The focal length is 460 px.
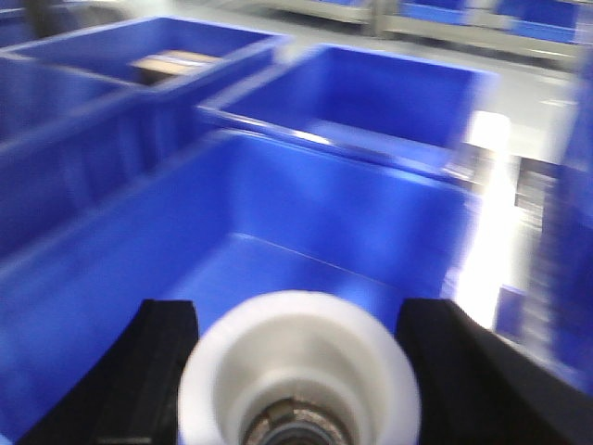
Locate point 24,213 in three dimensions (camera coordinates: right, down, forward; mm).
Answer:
(-307, 7, 524)

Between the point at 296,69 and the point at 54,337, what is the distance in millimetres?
619

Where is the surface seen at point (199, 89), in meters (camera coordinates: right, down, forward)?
(-0.157, -0.193, 0.751)

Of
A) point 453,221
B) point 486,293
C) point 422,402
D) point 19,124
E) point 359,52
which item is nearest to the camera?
point 422,402

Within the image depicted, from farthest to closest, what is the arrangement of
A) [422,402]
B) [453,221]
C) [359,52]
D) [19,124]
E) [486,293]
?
1. [359,52]
2. [19,124]
3. [486,293]
4. [453,221]
5. [422,402]

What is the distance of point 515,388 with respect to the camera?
2.95 inches

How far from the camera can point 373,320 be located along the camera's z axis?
109 mm

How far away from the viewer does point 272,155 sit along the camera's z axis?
1.878 ft

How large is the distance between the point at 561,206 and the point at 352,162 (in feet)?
1.086

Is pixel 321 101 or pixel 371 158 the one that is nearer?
pixel 371 158

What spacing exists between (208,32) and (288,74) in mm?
313

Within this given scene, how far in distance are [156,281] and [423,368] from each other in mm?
446

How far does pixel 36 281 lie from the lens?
35.6 cm

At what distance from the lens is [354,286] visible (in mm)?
576

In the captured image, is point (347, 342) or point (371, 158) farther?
point (371, 158)

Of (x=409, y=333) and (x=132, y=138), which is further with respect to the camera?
(x=132, y=138)

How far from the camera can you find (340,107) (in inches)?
39.73

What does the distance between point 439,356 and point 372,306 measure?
0.471 meters

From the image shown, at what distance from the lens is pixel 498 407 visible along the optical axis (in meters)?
0.078

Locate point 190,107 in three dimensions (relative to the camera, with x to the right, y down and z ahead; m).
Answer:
(-0.169, -0.161, 0.738)

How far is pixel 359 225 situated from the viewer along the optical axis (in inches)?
22.22

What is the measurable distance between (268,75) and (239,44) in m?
0.293

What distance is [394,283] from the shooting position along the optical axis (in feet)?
1.895
